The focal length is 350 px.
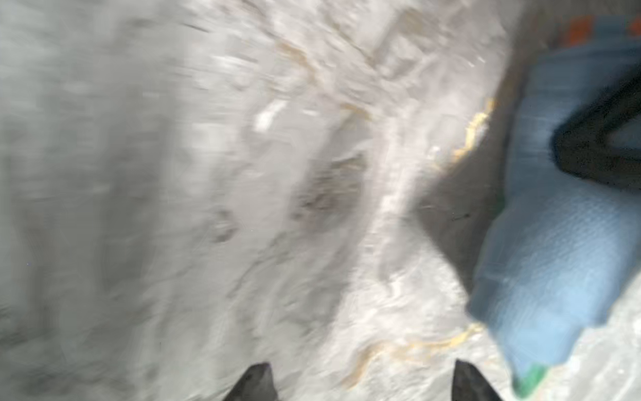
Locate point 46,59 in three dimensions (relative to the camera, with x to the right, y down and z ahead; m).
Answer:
(-0.111, -0.054, 0.157)

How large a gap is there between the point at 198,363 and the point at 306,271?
0.240ft

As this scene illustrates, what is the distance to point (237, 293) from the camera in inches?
6.77

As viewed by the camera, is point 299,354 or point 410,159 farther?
point 299,354

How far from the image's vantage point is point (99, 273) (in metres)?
0.179

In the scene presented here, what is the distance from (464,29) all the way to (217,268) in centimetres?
14.5

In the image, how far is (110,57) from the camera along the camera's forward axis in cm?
15.3

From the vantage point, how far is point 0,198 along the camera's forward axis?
0.176 meters

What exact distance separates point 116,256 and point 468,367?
15.9cm

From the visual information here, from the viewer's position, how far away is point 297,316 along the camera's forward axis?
0.171m

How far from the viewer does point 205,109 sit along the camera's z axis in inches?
6.00

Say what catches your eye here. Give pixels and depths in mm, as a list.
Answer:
- light blue sock [563,263]: 97 mm

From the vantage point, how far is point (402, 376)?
17.1cm

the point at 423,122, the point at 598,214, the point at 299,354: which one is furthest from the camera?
the point at 299,354

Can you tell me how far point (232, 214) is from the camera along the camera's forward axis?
16.2cm

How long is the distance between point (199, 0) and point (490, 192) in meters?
0.140

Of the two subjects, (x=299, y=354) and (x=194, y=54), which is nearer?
(x=194, y=54)

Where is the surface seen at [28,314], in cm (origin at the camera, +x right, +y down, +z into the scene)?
(-14.0, 5.2, 19.0)
